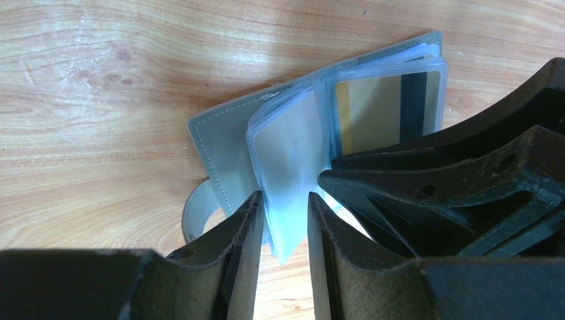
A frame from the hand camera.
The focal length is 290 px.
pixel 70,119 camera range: 0.129 metres
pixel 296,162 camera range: 0.162 metres
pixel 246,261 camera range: 0.081 metres
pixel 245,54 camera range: 0.143 metres
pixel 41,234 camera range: 0.147 metres
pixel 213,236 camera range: 0.086 metres
